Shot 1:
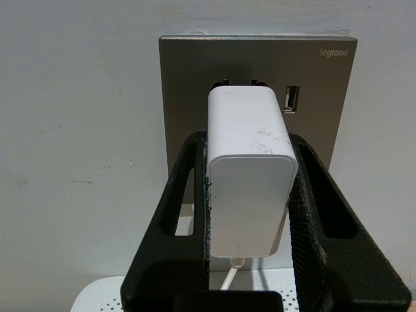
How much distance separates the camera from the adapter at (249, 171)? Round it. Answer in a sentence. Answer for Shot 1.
Measured from the camera, the adapter at (249, 171) is 0.11 m away.
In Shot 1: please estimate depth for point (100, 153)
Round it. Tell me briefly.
Point (100, 153) has a depth from the camera of 0.17 m.
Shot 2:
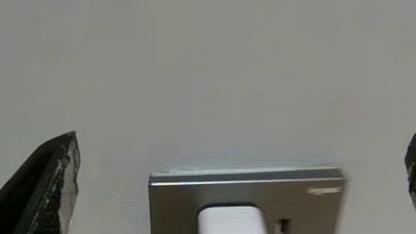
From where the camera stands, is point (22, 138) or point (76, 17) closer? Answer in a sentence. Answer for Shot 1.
Between point (22, 138) and point (76, 17), the one that comes first in depth is point (76, 17).
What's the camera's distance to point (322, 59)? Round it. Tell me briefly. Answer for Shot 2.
The camera sees point (322, 59) at a depth of 0.19 m.
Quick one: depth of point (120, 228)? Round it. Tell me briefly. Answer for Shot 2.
The distance from the camera to point (120, 228) is 0.22 m.
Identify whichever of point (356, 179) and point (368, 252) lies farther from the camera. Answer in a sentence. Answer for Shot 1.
Of point (356, 179) and point (368, 252), the one sitting further away is point (356, 179).
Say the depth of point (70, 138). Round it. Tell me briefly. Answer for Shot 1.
The photo places point (70, 138) at a depth of 0.17 m.
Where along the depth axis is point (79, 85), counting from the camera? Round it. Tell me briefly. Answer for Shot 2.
Point (79, 85) has a depth from the camera of 0.19 m.
